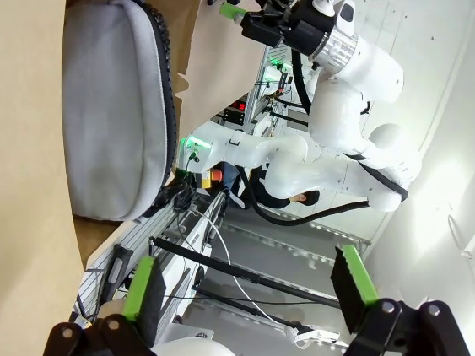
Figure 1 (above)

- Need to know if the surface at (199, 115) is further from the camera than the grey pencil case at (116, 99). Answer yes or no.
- yes
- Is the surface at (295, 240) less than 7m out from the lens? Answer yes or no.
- yes
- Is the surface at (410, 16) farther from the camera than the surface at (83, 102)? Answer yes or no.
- yes
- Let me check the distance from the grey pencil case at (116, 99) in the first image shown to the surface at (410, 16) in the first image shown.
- 3.67m
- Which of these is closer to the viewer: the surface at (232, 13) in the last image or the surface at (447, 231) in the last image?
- the surface at (232, 13) in the last image
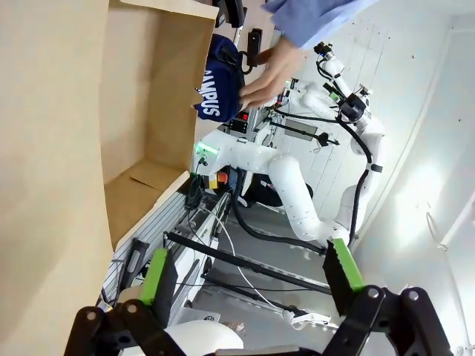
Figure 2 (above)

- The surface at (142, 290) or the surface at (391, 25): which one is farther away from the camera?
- the surface at (391, 25)
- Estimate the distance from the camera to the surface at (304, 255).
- 3.80m
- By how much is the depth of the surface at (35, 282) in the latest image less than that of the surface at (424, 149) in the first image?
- 3.23m
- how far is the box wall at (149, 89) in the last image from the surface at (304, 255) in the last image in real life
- 3.82m
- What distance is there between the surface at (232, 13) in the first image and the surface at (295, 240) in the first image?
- 4.05m
